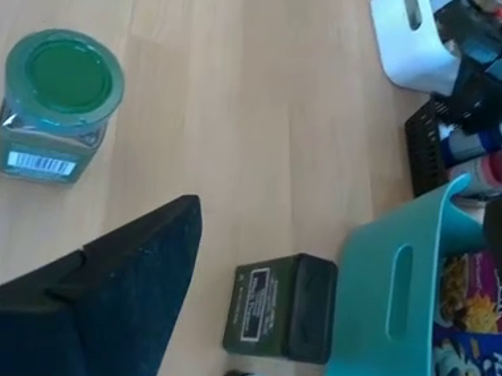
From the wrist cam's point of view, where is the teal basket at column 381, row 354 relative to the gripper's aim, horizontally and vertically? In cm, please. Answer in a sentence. The gripper is lined up with the teal basket at column 381, row 354 once it moves 3.5 centimetres right and 16.0 centimetres down.
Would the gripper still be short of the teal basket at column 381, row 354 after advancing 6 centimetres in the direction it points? Yep
